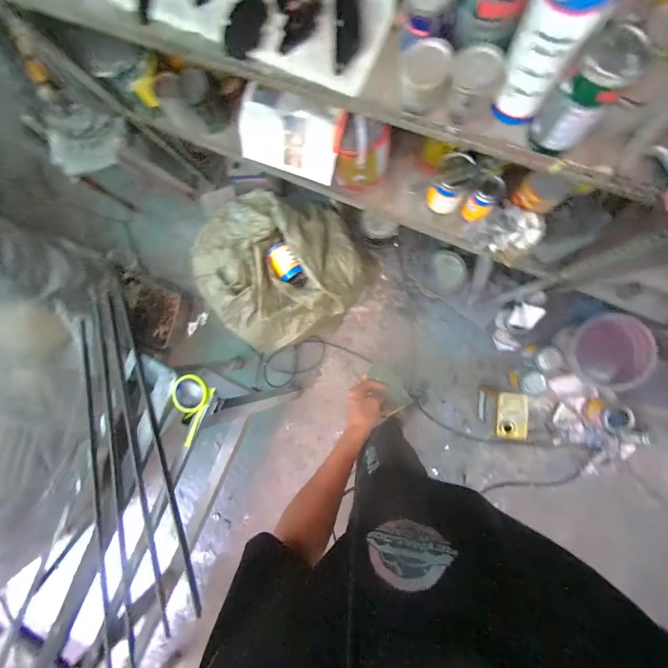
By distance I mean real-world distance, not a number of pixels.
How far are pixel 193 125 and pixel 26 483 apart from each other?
4.589 ft

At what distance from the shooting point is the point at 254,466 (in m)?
1.452

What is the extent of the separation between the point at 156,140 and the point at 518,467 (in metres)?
2.010

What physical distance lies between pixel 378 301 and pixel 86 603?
1384 millimetres

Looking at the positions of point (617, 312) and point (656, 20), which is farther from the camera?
point (617, 312)

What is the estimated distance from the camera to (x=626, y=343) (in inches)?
40.84

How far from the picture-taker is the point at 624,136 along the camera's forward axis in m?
0.423

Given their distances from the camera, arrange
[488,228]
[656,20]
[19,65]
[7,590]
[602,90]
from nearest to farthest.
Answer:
[602,90]
[656,20]
[488,228]
[19,65]
[7,590]

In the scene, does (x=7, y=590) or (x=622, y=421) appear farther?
(x=7, y=590)

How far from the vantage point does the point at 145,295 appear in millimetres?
1471

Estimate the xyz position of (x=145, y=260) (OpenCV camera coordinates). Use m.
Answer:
(-1.077, -0.417, 1.652)

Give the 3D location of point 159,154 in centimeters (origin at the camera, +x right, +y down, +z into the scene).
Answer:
(-74.8, -76.9, 124.4)

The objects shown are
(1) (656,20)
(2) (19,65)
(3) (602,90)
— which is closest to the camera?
(3) (602,90)

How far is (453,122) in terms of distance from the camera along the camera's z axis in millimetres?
481

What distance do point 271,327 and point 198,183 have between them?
89.2 cm

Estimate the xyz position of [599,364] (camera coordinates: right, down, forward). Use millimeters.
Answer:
(1041, 119, 1136)

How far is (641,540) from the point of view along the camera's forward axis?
1043 mm

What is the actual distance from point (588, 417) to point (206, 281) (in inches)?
64.94

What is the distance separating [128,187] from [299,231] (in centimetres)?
108.7

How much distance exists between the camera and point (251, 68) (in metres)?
0.534

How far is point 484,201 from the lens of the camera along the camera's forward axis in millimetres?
739

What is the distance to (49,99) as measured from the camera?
106.8 centimetres

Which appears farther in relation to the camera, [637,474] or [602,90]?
[637,474]
